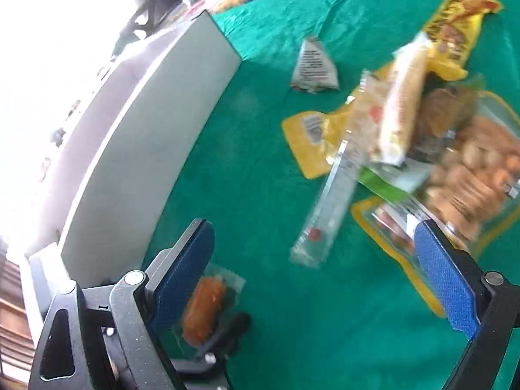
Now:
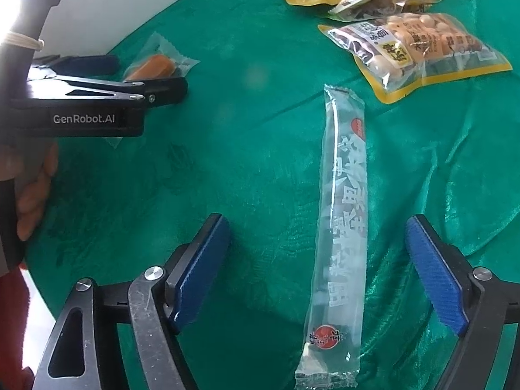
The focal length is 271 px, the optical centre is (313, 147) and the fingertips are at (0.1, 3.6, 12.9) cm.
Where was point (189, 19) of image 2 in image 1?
[211, 198]
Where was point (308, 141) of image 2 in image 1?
[378, 366]
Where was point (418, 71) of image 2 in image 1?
[473, 242]
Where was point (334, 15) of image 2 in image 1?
[367, 183]
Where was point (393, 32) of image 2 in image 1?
[440, 219]
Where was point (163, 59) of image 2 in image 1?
[210, 283]
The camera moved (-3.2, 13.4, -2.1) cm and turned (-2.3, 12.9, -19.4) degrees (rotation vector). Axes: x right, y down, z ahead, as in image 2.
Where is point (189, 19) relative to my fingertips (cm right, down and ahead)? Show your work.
Same point in image 1: (211, 198)
Lens distortion: too large to triangulate
Depth ≈ 24.7 cm
Right of the camera ≈ -13.4 cm
Down from the camera ≈ -13.9 cm
Offset = (right, down, depth) - fingertips = (-13.4, -13.9, 24.7) - (0.1, 3.6, 12.9) = (-13.5, -17.5, 11.8) cm
Would the fingertips close on that exact spot? no
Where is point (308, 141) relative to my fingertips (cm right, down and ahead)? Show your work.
Same point in image 1: (378, 366)
Lens distortion: too large to triangulate
Depth ≈ 14.9 cm
Right of the camera = (x - centre x) · depth / focal length = (308 - 313) · 14.9 / 271 = -0.3 cm
Down from the camera = (y - centre y) · depth / focal length = (141 - 147) · 14.9 / 271 = -0.3 cm
Offset = (right, down, depth) - fingertips = (-0.3, -0.3, 14.9) - (0.1, 3.6, 12.9) = (-0.4, -3.9, 2.0) cm
Would the fingertips close on that exact spot? no
